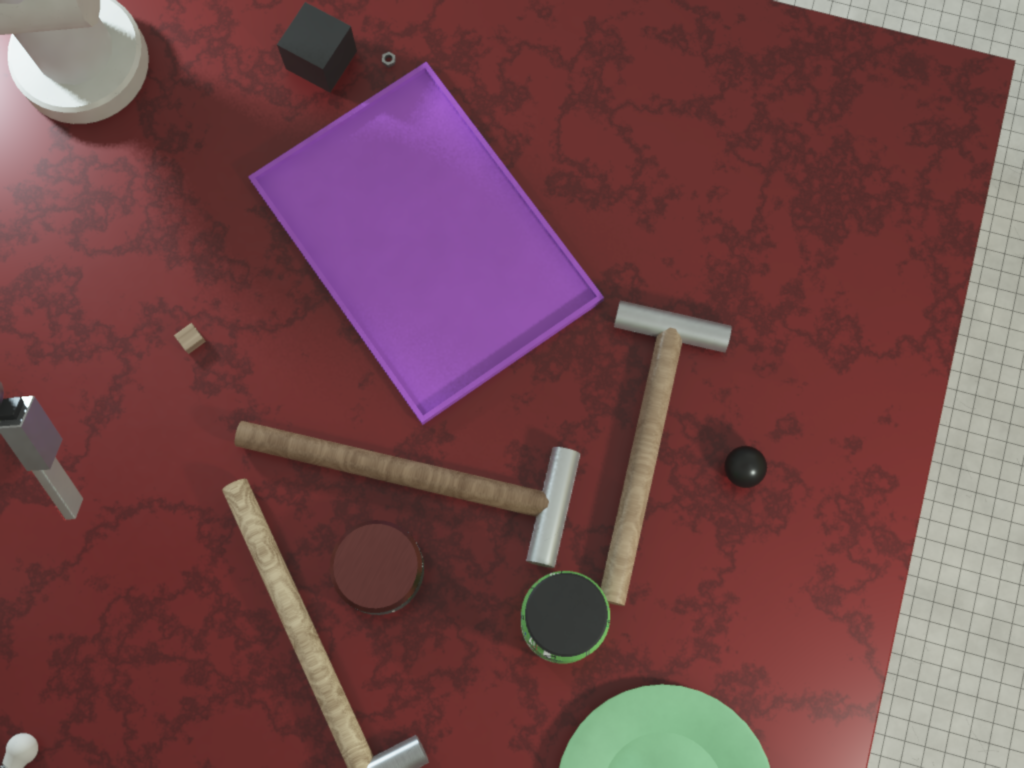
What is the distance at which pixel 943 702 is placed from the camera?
73.38 inches

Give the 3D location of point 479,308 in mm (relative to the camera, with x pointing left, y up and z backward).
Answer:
(32, 74, -1318)

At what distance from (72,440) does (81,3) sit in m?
0.41

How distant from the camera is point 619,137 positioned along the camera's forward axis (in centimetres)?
136.2

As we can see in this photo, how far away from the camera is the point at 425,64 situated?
136.8 cm

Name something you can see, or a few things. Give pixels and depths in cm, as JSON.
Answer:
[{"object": "hammer", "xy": [437, 480], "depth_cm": 125.7}, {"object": "tray", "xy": [425, 241], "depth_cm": 133.4}]

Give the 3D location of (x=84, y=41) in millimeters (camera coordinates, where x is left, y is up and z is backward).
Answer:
(409, 327, -1284)

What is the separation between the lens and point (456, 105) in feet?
4.46

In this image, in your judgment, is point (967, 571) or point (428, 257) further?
point (967, 571)

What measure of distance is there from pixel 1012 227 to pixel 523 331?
1041 mm

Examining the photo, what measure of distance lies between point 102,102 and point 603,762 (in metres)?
0.80

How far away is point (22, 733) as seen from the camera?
1.22 m

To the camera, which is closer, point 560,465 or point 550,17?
point 560,465

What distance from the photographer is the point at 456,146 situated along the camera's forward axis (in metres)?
1.36

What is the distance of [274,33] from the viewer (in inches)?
54.69

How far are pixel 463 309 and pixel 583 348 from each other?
124 mm

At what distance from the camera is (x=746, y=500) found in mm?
1278

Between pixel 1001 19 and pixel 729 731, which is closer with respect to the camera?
pixel 729 731
